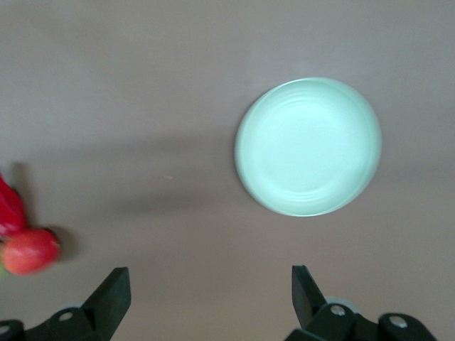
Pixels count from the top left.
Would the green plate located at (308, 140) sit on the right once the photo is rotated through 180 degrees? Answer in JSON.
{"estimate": "no"}
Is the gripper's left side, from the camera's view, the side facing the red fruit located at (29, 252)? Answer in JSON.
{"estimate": "yes"}
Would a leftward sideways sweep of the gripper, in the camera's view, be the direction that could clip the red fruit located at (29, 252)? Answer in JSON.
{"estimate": "yes"}
